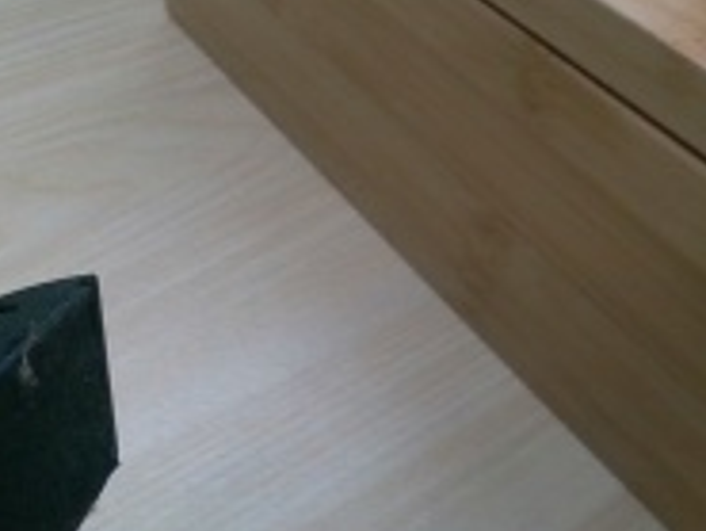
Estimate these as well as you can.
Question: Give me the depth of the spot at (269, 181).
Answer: 209 millimeters

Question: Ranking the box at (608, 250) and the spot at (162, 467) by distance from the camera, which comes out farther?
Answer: the spot at (162, 467)

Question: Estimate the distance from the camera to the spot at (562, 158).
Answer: 131 millimeters

